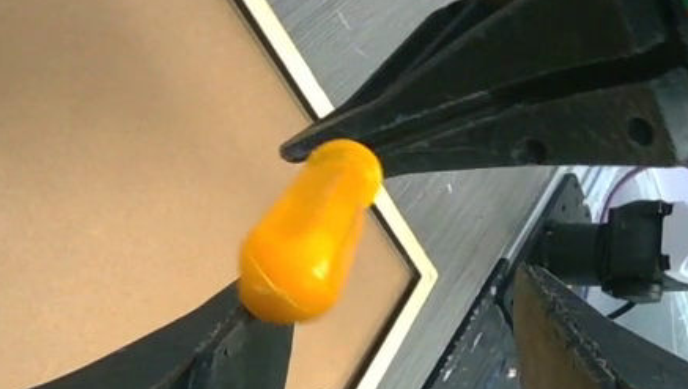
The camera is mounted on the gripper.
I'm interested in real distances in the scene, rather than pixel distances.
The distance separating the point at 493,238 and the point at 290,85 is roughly 26.8 cm.
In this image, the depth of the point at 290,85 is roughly 44.4 cm.
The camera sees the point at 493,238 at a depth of 61.7 cm.
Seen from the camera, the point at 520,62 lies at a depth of 16.9 cm.
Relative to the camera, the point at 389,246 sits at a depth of 50.9 cm.
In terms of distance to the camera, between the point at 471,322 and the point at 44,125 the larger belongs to the point at 471,322.
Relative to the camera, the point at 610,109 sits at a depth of 15.6 cm.
